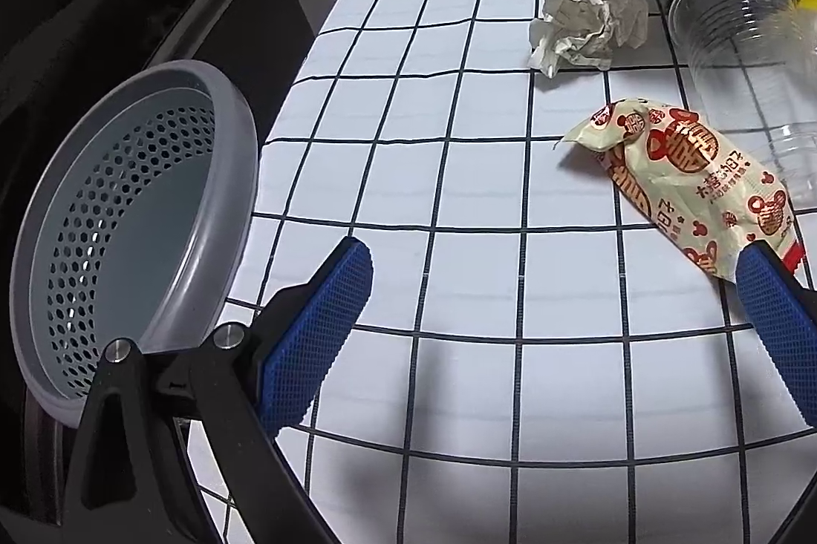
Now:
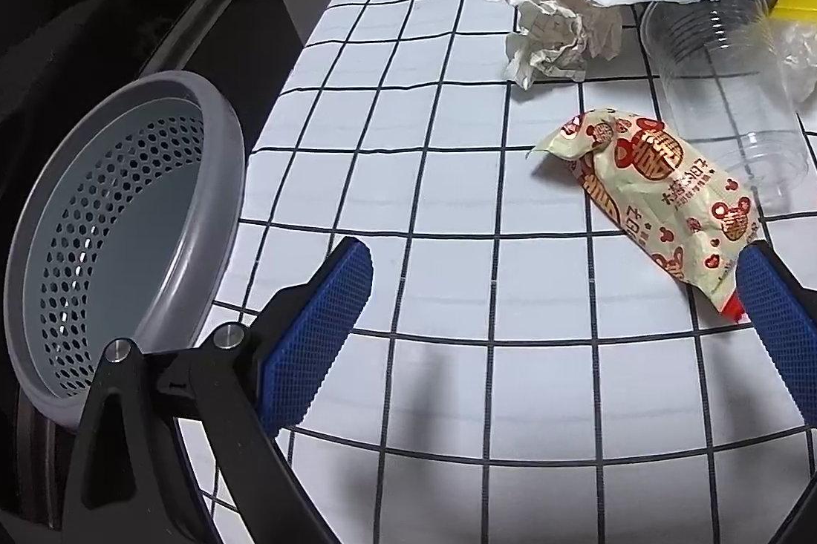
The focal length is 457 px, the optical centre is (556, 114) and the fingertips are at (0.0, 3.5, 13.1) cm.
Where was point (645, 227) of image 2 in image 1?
[678, 221]
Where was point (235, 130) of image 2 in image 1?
[248, 121]
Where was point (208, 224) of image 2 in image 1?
[221, 217]
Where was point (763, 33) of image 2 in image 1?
[792, 22]
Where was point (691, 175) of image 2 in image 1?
[727, 168]
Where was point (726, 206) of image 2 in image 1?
[762, 200]
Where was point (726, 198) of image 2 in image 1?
[762, 192]
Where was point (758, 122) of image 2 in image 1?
[787, 114]
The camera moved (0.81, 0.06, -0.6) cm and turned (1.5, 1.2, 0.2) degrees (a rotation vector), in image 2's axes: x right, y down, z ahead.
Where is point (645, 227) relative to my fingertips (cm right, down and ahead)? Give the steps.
Same point in image 1: (678, 221)
Lens distortion: too large to triangulate
Estimated depth ≈ 17.2 cm
Right of the camera ≈ 3.5 cm
Down from the camera ≈ 4.4 cm
Offset = (right, down, depth) - fingertips = (3.5, 4.4, 17.2) - (0.0, 3.5, 13.1) = (3.5, 0.9, 4.1) cm
Between the fingers? no
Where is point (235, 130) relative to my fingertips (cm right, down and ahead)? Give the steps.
Same point in image 1: (248, 121)
Lens distortion: too large to triangulate
Estimated depth ≈ 21.6 cm
Right of the camera ≈ -18.5 cm
Down from the camera ≈ 1.0 cm
Offset = (right, down, depth) - fingertips = (-18.5, 1.0, 21.6) - (0.0, 3.5, 13.1) = (-18.5, -2.5, 8.5) cm
Between the fingers? no
